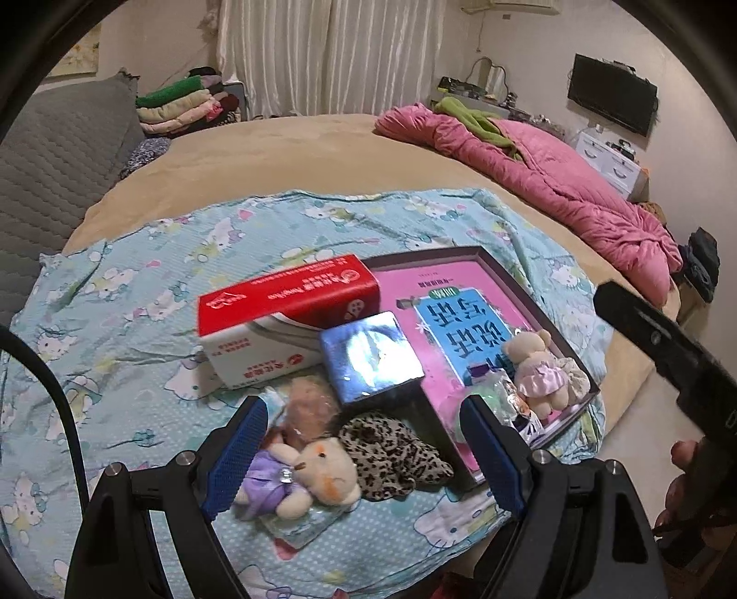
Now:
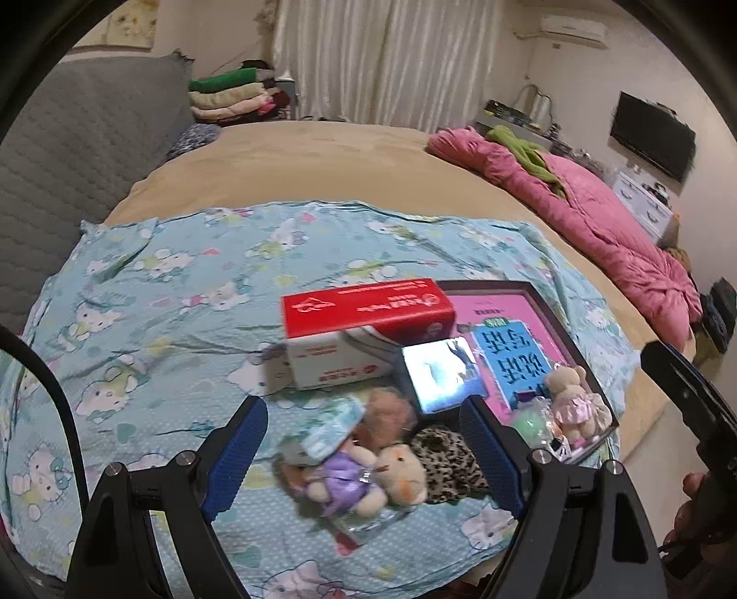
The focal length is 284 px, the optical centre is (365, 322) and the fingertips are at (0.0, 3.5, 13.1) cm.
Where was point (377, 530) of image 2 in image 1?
[309, 533]
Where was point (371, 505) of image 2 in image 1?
[292, 506]
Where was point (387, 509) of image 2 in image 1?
[318, 510]
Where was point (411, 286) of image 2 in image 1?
[329, 265]
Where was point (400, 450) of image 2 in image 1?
[324, 445]
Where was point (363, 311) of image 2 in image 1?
[275, 298]
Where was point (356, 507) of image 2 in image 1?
[278, 509]
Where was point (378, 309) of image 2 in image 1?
[290, 294]
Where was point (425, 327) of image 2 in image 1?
[344, 306]
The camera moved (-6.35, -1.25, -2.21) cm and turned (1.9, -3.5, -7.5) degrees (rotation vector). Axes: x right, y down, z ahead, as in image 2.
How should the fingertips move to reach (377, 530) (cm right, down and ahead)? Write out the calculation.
Match in image 1: (309, 533)
Lens distortion: too large to triangulate
Depth ≈ 19.6 cm
Right of the camera ≈ 1.0 cm
Down from the camera ≈ 17.9 cm
Offset = (right, down, depth) − fingertips = (1.0, 17.9, 19.6) − (0.0, 3.5, 13.1) = (1.0, 14.4, 6.5) cm
Is that point where the fingertips would close? no
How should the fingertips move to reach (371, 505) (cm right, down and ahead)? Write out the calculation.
Match in image 1: (292, 506)
Lens distortion: too large to triangulate
Depth ≈ 18.8 cm
Right of the camera ≈ 0.5 cm
Down from the camera ≈ 14.3 cm
Offset = (right, down, depth) − fingertips = (0.5, 14.3, 18.8) − (0.0, 3.5, 13.1) = (0.5, 10.8, 5.7) cm
Is that point where the fingertips would close? no
